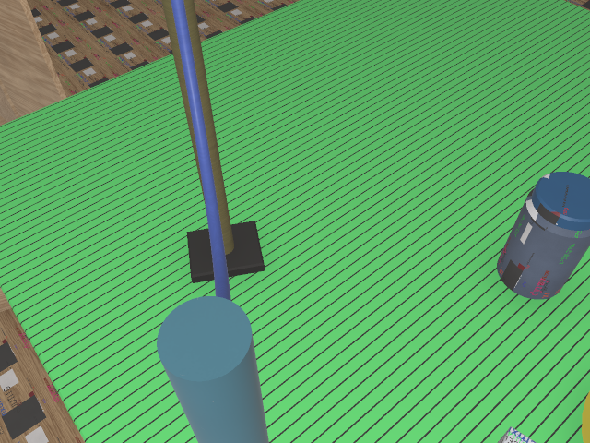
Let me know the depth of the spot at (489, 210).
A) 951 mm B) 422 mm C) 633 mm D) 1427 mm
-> C)
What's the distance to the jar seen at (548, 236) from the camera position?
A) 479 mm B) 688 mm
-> A)
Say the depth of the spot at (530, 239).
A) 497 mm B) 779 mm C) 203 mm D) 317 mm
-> A)
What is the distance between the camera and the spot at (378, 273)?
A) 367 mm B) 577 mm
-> B)
